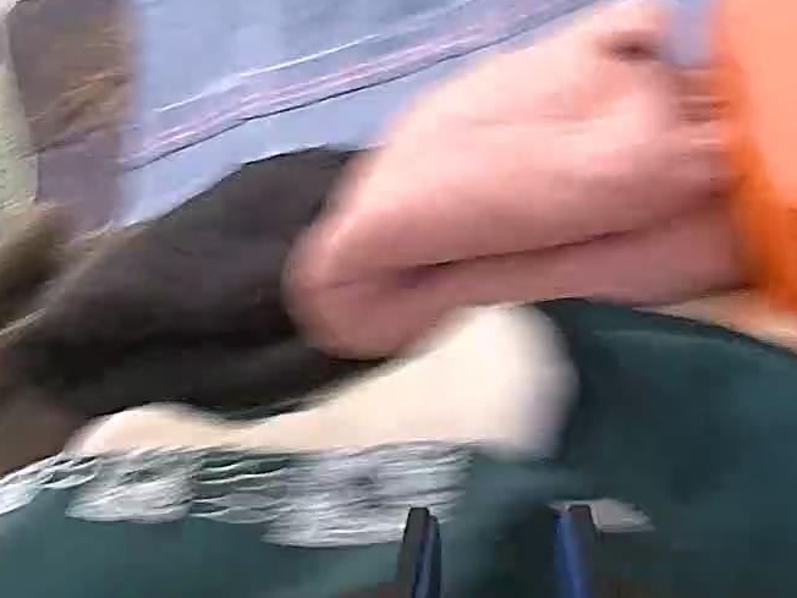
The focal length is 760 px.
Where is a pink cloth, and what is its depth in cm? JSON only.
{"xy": [565, 165], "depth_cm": 33.2}
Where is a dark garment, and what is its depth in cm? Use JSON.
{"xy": [171, 310], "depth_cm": 40.5}
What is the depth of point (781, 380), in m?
0.252
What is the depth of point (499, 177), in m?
0.342
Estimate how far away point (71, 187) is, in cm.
117.4
